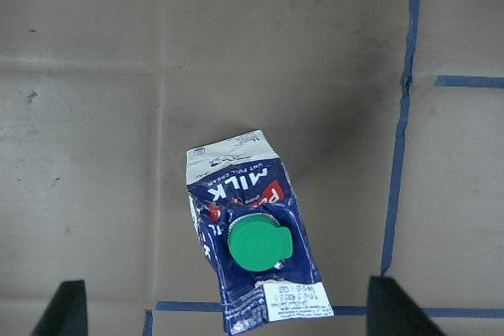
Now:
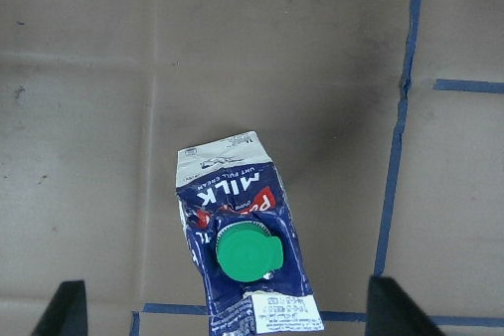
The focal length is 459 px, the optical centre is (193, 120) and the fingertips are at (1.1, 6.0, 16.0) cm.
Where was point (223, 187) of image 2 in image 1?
[232, 182]
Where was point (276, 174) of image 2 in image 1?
[284, 169]
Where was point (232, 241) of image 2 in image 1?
[243, 233]
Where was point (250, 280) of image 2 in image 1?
[261, 270]
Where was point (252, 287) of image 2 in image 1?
[264, 277]
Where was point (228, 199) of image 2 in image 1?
[237, 194]
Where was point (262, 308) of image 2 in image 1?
[274, 297]
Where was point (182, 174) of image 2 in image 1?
[192, 172]
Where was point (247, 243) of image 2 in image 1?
[257, 234]
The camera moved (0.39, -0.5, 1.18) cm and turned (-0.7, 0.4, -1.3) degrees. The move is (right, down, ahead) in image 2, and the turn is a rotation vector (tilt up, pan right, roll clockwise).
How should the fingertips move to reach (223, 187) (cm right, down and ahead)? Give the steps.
Same point in image 1: (232, 182)
Lens distortion: small
With the camera's turn undone = (232, 182) rotated by (0.7, -0.4, 1.3) degrees = (227, 177)
Shift in y = 177 − 187 = -10 px
Pixels from centre = 177 − 120 = 57 px
Depth = (focal length × move down − pixels from centre × move ahead) ÷ shift = (459 × (-0.5) − 57 × 1.18) ÷ (-10) = (-229.5 − 67.26) ÷ (-10) = -296.76 ÷ (-10) = 29.7 cm
Right of the camera = (x − centre x) × depth ÷ focal length = (223 − 193) × 29.7 ÷ 459 = 1.9 cm
Down from the camera = (y − centre y) × depth ÷ focal length = (187 − 120) × 29.7 ÷ 459 = 4.3 cm
Offset = (right, down, depth) − fingertips = (1.9, 4.3, 29.7) − (1.1, 6.0, 16.0) = (0.8, -1.7, 13.7) cm
Between the fingers? no
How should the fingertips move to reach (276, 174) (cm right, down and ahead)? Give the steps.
Same point in image 1: (284, 169)
Lens distortion: small
With the camera's turn undone = (284, 169) rotated by (0.7, -0.4, 1.3) degrees = (279, 165)
Shift in y = 165 − 174 = -9 px, too small to triangulate
Estimated depth ≈ 31.2 cm
Right of the camera = (x − centre x) × depth ÷ focal length = (276 − 193) × 31.2 ÷ 459 = 5.6 cm
Down from the camera = (y − centre y) × depth ÷ focal length = (174 − 120) × 31.2 ÷ 459 = 3.7 cm
Offset = (right, down, depth) − fingertips = (5.6, 3.7, 31.2) − (1.1, 6.0, 16.0) = (4.5, -2.3, 15.2) cm
Between the fingers? no
